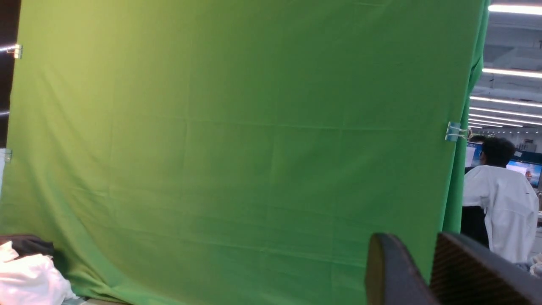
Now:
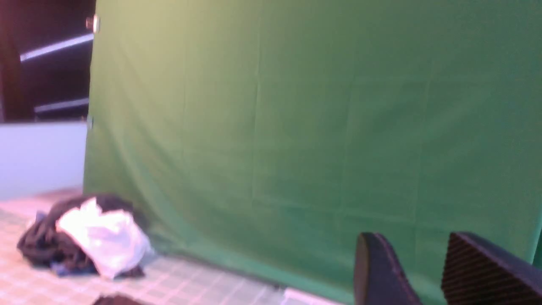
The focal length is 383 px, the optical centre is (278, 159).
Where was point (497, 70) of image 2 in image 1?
[398, 125]
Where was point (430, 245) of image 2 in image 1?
[345, 280]
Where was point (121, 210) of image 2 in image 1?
[39, 253]
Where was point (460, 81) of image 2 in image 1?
[367, 133]
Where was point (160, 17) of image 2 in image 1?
[88, 54]
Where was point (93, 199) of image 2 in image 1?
[8, 242]
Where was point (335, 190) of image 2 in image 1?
[261, 229]
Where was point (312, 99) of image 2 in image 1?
[239, 143]
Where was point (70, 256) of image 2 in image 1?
out of view
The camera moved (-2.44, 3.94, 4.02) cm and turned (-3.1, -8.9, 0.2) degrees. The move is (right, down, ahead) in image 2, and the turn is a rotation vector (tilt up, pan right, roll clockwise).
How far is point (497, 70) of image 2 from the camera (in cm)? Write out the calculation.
In image 1: (398, 125)
Lens distortion: small
Corrected for the turn = (398, 125) rotated by (3.1, 8.9, -0.2) degrees = (468, 100)
Shift in y = 100 − 70 = 30 px
Pixels from centre = 100 − 159 = -59 px
Depth = (focal length × move down − pixels from centre × move ahead) ÷ shift = (383 × 3.94 − (-59) × 4.02) ÷ 30 = (1509.02 − (-237.18)) ÷ 30 = 1746.2 ÷ 30 = 58.2 cm
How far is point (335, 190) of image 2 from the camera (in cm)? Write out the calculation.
In image 1: (261, 229)
Lens distortion: small
Corrected for the turn = (261, 229) rotated by (3.1, 8.9, -0.2) degrees = (321, 208)
Shift in y = 208 − 190 = 18 px
Pixels from centre = 208 − 159 = 49 px
Depth = (focal length × move down − pixels from centre × move ahead) ÷ shift = (383 × 3.94 − 49 × 4.02) ÷ 18 = (1509.02 − 196.98) ÷ 18 = 1312.04 ÷ 18 = 72.9 cm
